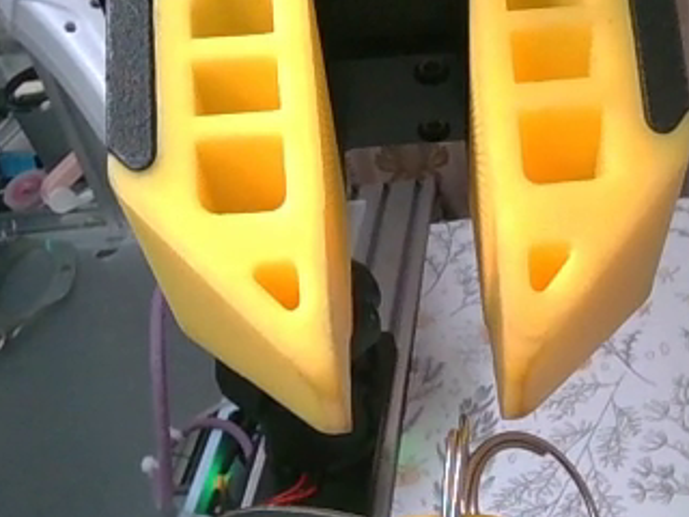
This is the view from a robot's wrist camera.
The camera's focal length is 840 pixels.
The distance between the camera and pixel <136, 216> comes out to 102 mm.
Comparing how far pixel <390, 457> and pixel <584, 246> are from the camera, the farther is pixel <390, 457>.
Pixel <369, 457> and pixel <390, 457> sit about 17 mm from each other.
From the lens, pixel <24, 11> is about 421 mm away.
Pixel <252, 244> appears at a camera distance of 99 mm.
The camera sees pixel <455, 393> at a depth of 543 mm.
The camera sees pixel <369, 457> at a depth of 501 mm.
